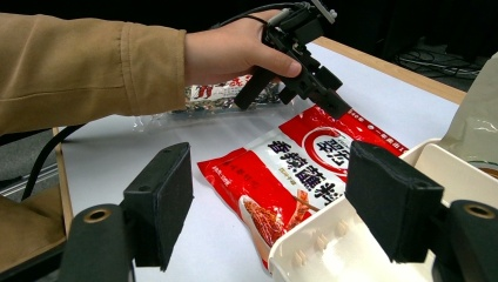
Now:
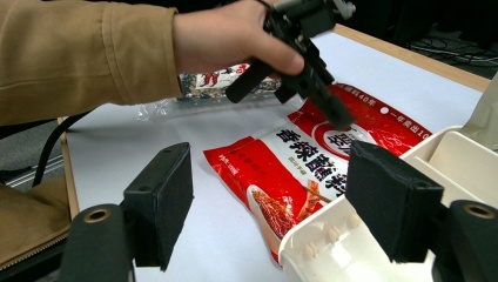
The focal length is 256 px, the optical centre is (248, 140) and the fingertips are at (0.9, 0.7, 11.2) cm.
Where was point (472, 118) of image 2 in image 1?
[449, 131]
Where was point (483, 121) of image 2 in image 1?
[459, 134]
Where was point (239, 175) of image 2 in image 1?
[231, 186]
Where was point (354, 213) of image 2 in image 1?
[341, 220]
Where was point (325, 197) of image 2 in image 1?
[314, 207]
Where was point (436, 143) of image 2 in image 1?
[417, 155]
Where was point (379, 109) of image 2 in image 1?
[367, 125]
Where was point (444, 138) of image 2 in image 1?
[424, 150]
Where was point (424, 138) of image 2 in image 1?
[405, 152]
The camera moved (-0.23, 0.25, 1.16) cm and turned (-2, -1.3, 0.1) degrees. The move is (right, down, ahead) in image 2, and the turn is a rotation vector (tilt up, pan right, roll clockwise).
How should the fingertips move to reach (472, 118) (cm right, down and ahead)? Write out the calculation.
Match in image 1: (449, 131)
Lens distortion: small
Corrected for the turn = (449, 131) rotated by (2, 1.3, -0.1) degrees = (459, 121)
Shift in x = 459 - 472 = -13 px
Pixels from centre = 459 - 248 = 211 px
Depth = (focal length · move right - pixels from centre · move ahead) / shift = (256 · (-0.23) - 211 · 1.16) / (-13) = (-58.88 - 244.76) / (-13) = -303.64 / (-13) = 23.4 cm
Right of the camera ≈ 20.7 cm
Down from the camera ≈ -2.1 cm
Offset = (right, down, depth) - fingertips = (20.7, -2.1, 23.4) - (0.9, 0.7, 11.2) = (19.8, -2.8, 12.2) cm
Is that point where the fingertips would close? no
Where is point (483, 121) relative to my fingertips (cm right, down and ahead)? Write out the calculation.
Match in image 1: (459, 134)
Lens distortion: small
Corrected for the turn = (459, 134) rotated by (2, 1.3, -0.1) degrees = (469, 124)
Shift in x = 469 - 483 = -14 px
Pixels from centre = 469 - 248 = 221 px
Depth = (focal length · move right - pixels from centre · move ahead) / shift = (256 · (-0.23) - 221 · 1.16) / (-14) = (-58.88 - 256.36) / (-14) = -315.24 / (-14) = 22.5 cm
Right of the camera = (x - centre x) · depth / focal length = (483 - 248) · 22.5 / 256 = 20.7 cm
Down from the camera = (y - centre y) · depth / focal length = (121 - 140) · 22.5 / 256 = -1.7 cm
Offset = (right, down, depth) - fingertips = (20.7, -1.7, 22.5) - (0.9, 0.7, 11.2) = (19.8, -2.4, 11.3) cm
Is that point where the fingertips would close? no
